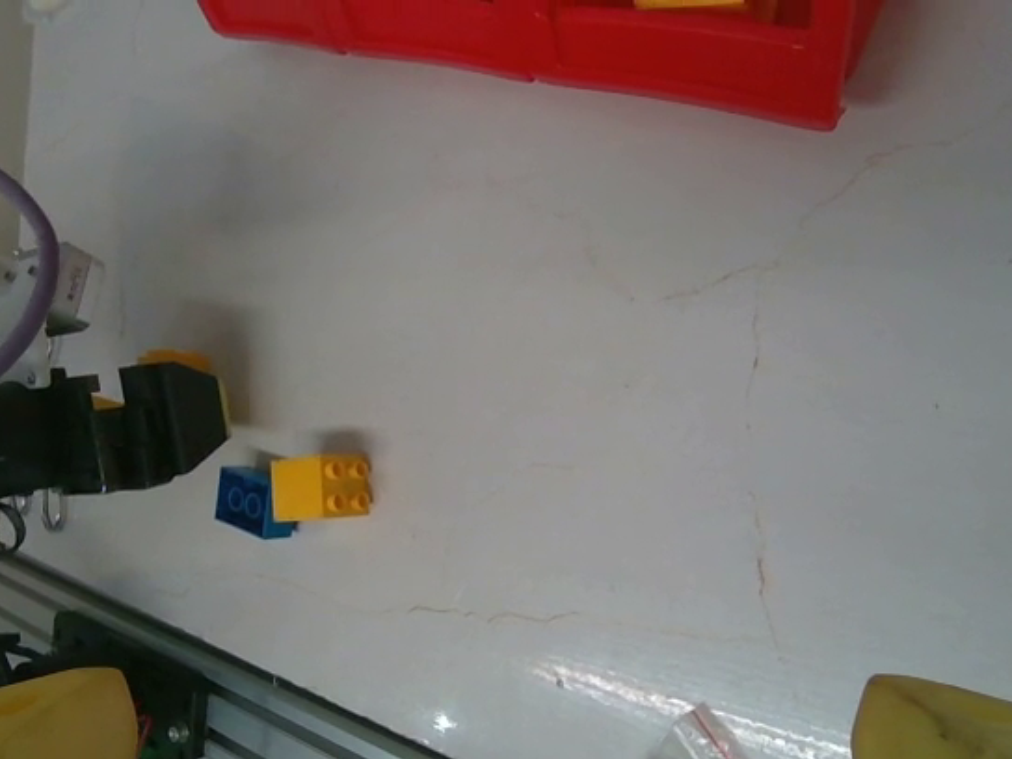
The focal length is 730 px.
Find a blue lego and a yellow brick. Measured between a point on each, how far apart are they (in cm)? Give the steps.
Blue lego: at (246, 488), depth ≈ 40.9 cm
Yellow brick: at (311, 484), depth ≈ 36.1 cm
Difference in the image plane ≈ 4.8 cm
Depth difference = 40.9 - 36.1 = 4.8 cm
Distance = √(difference in the image plane² + depth difference²) = √(4.8² + 4.8²) = 6.8 cm
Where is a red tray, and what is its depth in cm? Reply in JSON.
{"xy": [778, 69], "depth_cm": 22.5}
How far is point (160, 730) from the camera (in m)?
0.474
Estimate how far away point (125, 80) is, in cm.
54.3
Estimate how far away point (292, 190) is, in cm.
42.3
